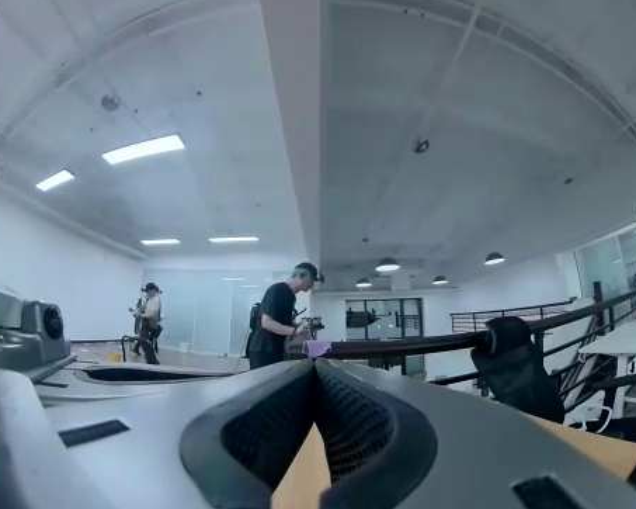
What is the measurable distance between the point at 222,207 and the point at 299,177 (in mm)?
3512

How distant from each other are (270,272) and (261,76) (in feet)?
15.258

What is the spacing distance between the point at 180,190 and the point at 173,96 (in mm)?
2153

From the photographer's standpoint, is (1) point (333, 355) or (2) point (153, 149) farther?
(2) point (153, 149)

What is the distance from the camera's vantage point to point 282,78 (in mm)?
792

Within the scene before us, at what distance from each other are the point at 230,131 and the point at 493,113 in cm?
357.2

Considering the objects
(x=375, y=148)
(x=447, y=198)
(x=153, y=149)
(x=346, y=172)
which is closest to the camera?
(x=153, y=149)

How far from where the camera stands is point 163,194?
3774 mm

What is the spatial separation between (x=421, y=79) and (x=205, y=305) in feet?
21.092

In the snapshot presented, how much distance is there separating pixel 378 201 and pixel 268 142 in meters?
2.390

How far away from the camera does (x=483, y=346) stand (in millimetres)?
808

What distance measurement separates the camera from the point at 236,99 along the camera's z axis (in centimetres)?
216.0

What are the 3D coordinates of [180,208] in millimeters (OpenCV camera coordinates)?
(-3149, -1053, 4301)

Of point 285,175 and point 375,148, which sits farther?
point 285,175

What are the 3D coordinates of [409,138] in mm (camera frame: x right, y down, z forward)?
(1286, -1642, 2640)

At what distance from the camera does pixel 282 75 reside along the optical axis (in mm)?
777

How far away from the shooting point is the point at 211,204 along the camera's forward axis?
4292 millimetres

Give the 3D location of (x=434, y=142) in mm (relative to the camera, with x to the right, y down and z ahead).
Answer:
(1694, -1633, 2649)

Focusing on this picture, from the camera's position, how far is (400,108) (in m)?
2.225

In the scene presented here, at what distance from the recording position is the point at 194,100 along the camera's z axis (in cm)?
206.8

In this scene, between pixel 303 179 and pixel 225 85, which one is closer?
pixel 303 179

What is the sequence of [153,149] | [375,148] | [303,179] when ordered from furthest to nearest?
[375,148] → [153,149] → [303,179]

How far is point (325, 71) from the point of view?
6.073 feet
